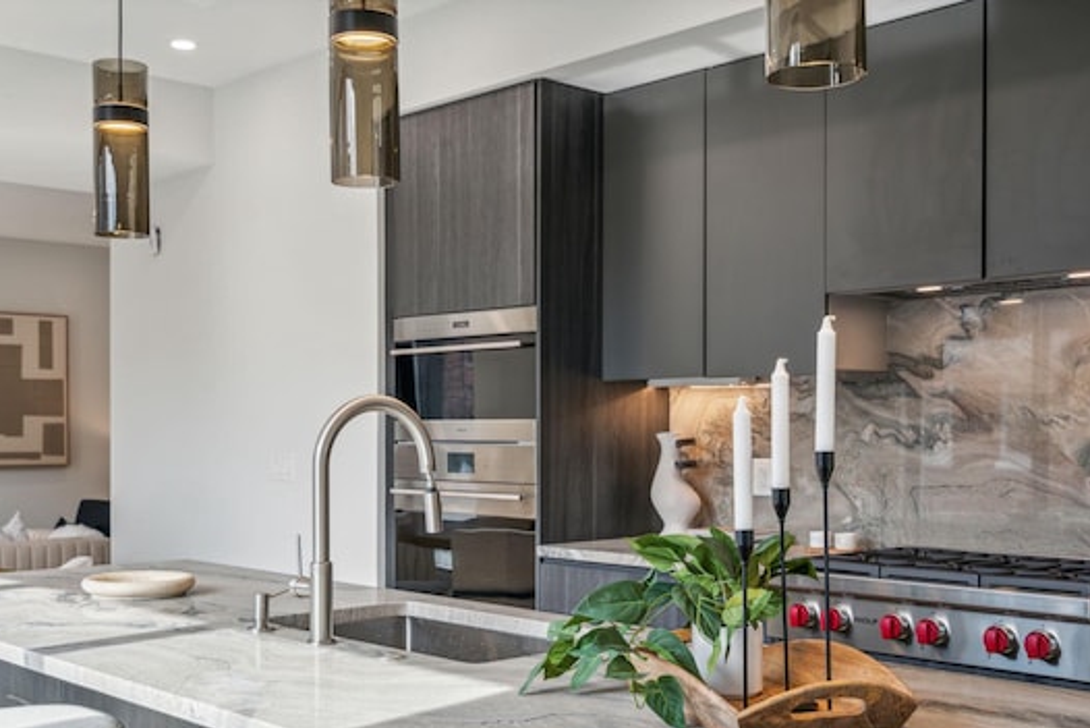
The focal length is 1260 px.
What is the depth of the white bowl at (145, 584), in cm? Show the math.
Edge pixels: (79, 584), (196, 584)
True size ≈ 26.0 cm
Size in the image = 196 - 79 = 117 px
Depth = focal length × true size / size in the image = 1260 × 26.0 / 117 = 280.0 cm
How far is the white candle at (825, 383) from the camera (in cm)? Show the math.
Edge pixels: (826, 315), (825, 452)
True size ≈ 17.4 cm
Size in the image = √((826 - 825)² + (452 - 315)²) = 137 px
Depth = focal length × true size / size in the image = 1260 × 17.4 / 137 = 160.0 cm
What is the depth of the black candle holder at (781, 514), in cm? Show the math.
Edge pixels: (783, 488), (783, 690)
True size ≈ 25.9 cm
Size in the image = 690 - 488 = 202 px
Depth = focal length × true size / size in the image = 1260 × 25.9 / 202 = 161.6 cm
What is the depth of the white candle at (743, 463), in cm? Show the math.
Edge pixels: (741, 395), (742, 532)
True size ≈ 17.5 cm
Size in the image = √((742 - 741)² + (532 - 395)²) = 137 px
Depth = focal length × true size / size in the image = 1260 × 17.5 / 137 = 160.9 cm
